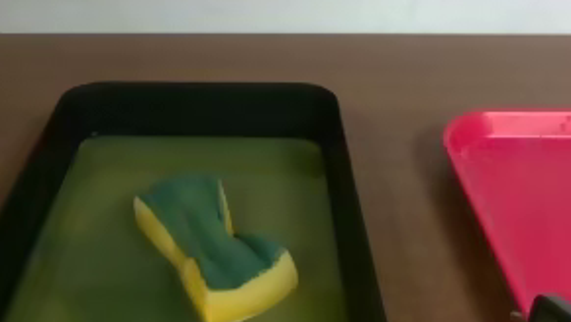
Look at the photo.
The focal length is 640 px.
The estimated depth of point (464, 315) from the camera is 34 centimetres.
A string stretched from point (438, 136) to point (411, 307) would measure 17 centimetres.
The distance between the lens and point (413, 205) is 41 centimetres.
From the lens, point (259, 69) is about 55 centimetres away.
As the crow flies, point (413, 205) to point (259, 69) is 20 centimetres.
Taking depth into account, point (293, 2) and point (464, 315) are 35 centimetres apart.
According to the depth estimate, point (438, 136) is 47 centimetres from the camera.
